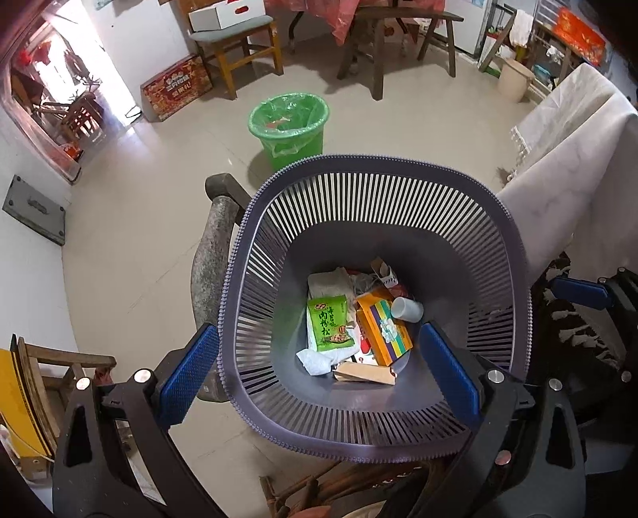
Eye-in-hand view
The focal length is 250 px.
Q1. the depth at the surface at (279, 299)? Answer in a sentence.
A1. The camera sees the surface at (279, 299) at a depth of 11.2 inches.

Q2. How much larger is the depth of the surface at (205, 124) than that of the surface at (270, 364)? Answer in a sentence.
A2. The surface at (205, 124) is more remote from the camera than the surface at (270, 364) by 33.2 inches.

Q3. Checking: how far is the surface at (124, 200) from my camera right now? Answer in a sentence.
A3. The range from the camera to the surface at (124, 200) is 37.5 inches.

Q4. Which is closer: the surface at (455, 140), the surface at (355, 65)? Answer in a sentence.
A4. Looking at the surface at (455, 140) and the surface at (355, 65), what sits nearer the lens is the surface at (455, 140).

